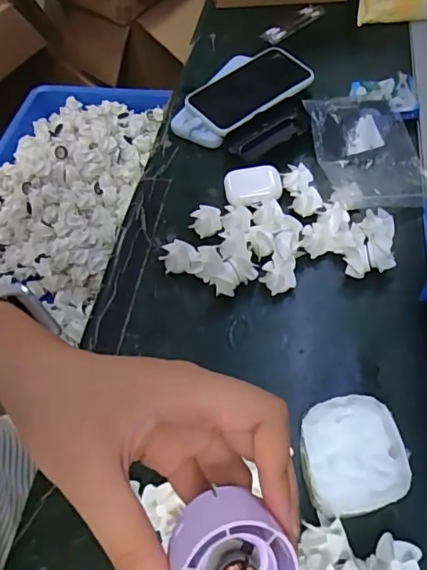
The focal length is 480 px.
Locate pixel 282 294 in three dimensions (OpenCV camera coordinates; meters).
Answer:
(0.064, 0.007, 0.448)

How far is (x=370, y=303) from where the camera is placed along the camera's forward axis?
434 millimetres

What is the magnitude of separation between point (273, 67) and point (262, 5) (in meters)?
0.189

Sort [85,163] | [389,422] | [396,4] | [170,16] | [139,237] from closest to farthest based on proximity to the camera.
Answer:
[389,422], [139,237], [396,4], [85,163], [170,16]

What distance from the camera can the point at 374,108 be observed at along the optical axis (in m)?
0.516

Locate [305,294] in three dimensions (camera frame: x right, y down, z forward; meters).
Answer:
(0.086, 0.007, 0.451)

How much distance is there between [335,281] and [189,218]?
0.160 meters

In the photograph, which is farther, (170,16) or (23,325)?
(170,16)

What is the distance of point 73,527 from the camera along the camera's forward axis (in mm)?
386

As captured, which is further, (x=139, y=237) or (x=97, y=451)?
(x=139, y=237)

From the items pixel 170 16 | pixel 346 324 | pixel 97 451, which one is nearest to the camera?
pixel 97 451

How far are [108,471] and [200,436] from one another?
45 mm

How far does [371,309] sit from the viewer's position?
1.414 ft

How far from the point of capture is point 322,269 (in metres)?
0.460

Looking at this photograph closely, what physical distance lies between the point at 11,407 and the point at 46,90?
0.847 m

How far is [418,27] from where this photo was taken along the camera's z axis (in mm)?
605

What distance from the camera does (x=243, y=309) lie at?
1.460ft

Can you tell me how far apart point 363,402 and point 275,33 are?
1.714 ft

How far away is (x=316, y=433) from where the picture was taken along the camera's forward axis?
1.094ft

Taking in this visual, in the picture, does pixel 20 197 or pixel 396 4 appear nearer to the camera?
pixel 396 4

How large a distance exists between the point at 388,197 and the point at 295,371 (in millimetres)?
193

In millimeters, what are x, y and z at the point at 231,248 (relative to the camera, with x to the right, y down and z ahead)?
(17, -36, 461)

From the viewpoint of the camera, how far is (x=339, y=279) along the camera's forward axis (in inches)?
17.76
